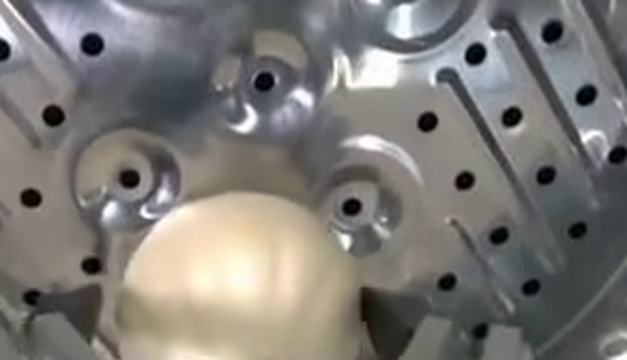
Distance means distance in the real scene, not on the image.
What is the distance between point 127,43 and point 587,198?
156 mm

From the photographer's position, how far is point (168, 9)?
0.19m

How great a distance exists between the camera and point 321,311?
22.4cm

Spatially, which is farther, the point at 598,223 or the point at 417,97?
the point at 598,223

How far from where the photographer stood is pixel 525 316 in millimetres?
256

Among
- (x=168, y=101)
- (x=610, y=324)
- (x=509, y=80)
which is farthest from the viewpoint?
(x=610, y=324)

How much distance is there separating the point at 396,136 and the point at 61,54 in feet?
0.34

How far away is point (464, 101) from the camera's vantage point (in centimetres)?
22.4

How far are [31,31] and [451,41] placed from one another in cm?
12.3

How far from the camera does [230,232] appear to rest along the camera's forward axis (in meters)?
0.22

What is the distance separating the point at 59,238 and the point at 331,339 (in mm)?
91

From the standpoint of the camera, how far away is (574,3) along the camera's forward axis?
8.69 inches

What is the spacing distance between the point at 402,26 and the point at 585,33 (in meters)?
0.06

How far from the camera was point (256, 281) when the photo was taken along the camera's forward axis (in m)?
0.22

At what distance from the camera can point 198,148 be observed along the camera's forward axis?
210 millimetres

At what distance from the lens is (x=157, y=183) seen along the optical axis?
0.692 ft

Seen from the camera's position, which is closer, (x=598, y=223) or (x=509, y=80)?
(x=509, y=80)

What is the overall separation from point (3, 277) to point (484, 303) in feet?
0.52

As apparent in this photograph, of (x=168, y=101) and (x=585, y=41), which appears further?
(x=585, y=41)

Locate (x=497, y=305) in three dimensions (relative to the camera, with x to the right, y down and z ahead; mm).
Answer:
(60, 42, 253)

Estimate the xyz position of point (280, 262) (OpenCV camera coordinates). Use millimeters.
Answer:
(-11, 25, 221)

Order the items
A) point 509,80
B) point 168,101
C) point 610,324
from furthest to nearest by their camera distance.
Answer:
point 610,324 → point 509,80 → point 168,101

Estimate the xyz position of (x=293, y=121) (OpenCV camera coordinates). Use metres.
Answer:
(-0.007, -0.018, 0.213)
